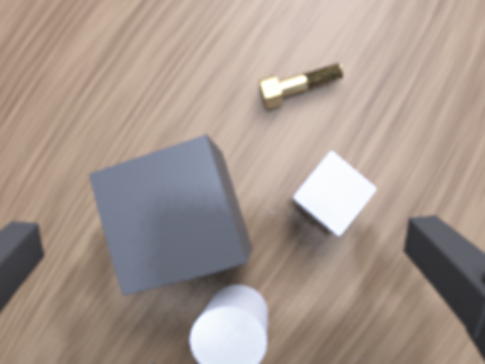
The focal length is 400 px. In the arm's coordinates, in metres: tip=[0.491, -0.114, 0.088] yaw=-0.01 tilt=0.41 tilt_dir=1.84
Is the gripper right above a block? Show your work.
Block: pixel (333, 194)
Where the gripper would land: (232, 238)
Gap right in the image: about 0.038 m
Gap up in the image: about 0.014 m
Image right, in the arm's axes = (cos(yaw), sin(yaw)) = (cos(-0.01), sin(-0.01)) = (1.000, -0.010)
Image up, in the arm's axes = (-sin(yaw), cos(yaw)) = (0.010, 1.000)
Move = gap right * image right + gap up * image up = 0.038 * (1.000, -0.010) + 0.014 * (0.010, 1.000) = (0.038, 0.014) m
New position = tip + move = (0.491, -0.114) + (0.038, 0.014) = (0.529, -0.100) m
Length of the move = sqrt(0.038^2 + 0.014^2) = 0.040 m
Lined up (within 0.02 m)? 0.040 >= 0.02, so no
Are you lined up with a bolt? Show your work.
Bolt: pixel (296, 83)
Where the gripper would land: (232, 238)
Gap right in the image: about 0.026 m
Gap up in the image: about 0.064 m
Image right, in the arm's axes = (cos(yaw), sin(yaw)) = (cos(-0.01), sin(-0.01)) = (1.000, -0.010)
Image up, in the arm's axes = (-sin(yaw), cos(yaw)) = (0.010, 1.000)
Move = gap right * image right + gap up * image up = 0.026 * (1.000, -0.010) + 0.064 * (0.010, 1.000) = (0.027, 0.064) m
New position = tip + move = (0.491, -0.114) + (0.027, 0.064) = (0.518, -0.050) m
Length of the move = sqrt(0.027^2 + 0.064^2) = 0.069 m
Lined up (within 0.02 m)? 0.069 >= 0.02, so no
